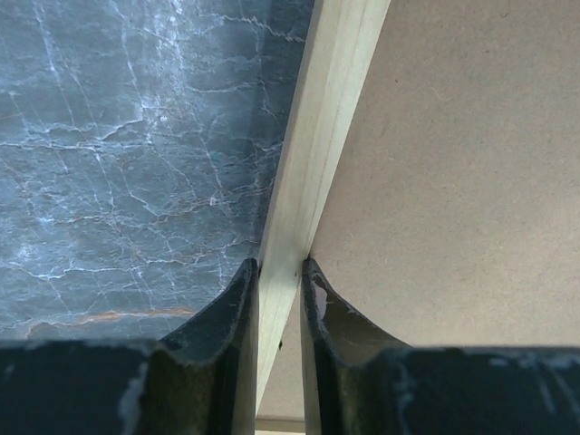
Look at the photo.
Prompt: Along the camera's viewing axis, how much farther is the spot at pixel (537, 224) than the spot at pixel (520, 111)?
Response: Estimated 28 mm.

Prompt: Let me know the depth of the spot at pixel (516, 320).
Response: It's about 178 mm away.

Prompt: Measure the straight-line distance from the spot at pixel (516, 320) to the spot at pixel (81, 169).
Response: Estimated: 190 mm.

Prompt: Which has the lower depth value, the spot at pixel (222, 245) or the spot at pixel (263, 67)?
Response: Closer: the spot at pixel (263, 67)

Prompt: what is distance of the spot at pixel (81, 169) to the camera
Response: It's 129 mm away.

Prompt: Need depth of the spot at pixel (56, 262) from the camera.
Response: Roughly 154 mm.

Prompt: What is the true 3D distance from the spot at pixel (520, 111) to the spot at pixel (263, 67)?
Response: Roughly 77 mm in a straight line.

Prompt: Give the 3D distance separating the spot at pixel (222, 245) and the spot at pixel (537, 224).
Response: ~118 mm

